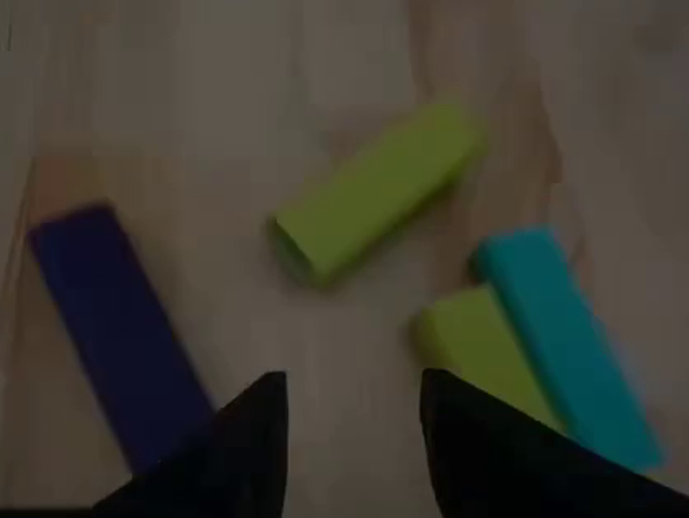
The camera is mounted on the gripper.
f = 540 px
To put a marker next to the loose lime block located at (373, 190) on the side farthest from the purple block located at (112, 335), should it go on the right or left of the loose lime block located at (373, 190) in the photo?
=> right
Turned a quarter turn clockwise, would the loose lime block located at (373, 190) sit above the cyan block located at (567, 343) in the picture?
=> yes
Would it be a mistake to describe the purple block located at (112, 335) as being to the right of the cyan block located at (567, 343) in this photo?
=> yes
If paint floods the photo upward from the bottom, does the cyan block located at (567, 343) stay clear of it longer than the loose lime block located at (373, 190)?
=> no
